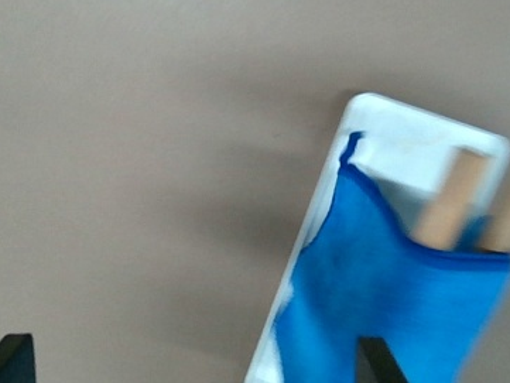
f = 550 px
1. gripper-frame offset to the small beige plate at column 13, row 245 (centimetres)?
small beige plate not visible
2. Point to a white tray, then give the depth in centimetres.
column 407, row 122, 36.2 cm
